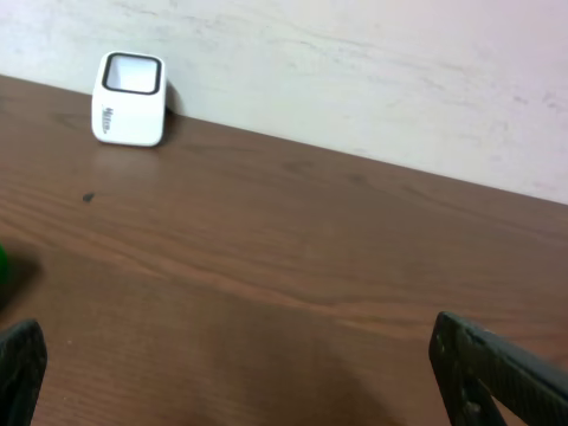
The small white rounded barcode scanner at [130, 82] is how far from the camera?
[A] 0.146 meters
[B] 0.493 meters
[C] 0.079 meters
[D] 0.268 meters
Answer: [B] 0.493 meters
Before I do anything, I need to know how wide the small white rounded barcode scanner at [130, 82] is.
[A] 0.382 meters
[B] 0.181 meters
[C] 0.807 meters
[D] 0.086 meters
Answer: [D] 0.086 meters
